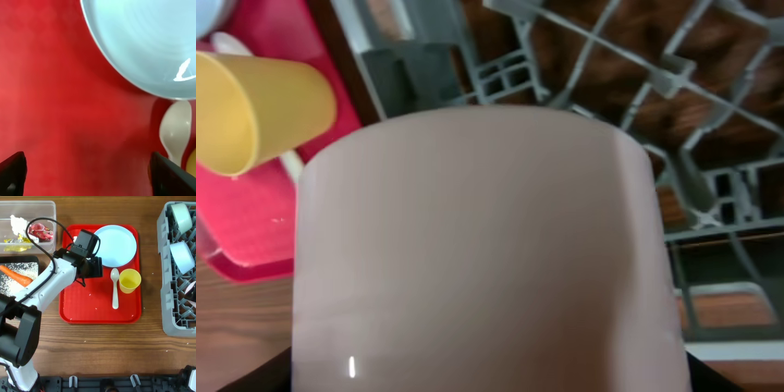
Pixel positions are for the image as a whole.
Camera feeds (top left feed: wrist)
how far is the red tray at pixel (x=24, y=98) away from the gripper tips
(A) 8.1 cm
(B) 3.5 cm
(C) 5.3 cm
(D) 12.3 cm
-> A
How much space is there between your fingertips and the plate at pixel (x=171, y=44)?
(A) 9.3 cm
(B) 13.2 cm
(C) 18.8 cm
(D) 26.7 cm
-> B
